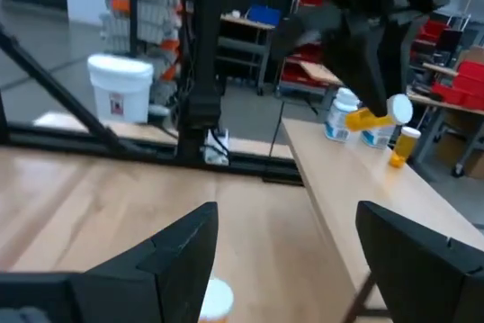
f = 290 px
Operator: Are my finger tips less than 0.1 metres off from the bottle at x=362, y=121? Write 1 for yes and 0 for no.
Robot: 0
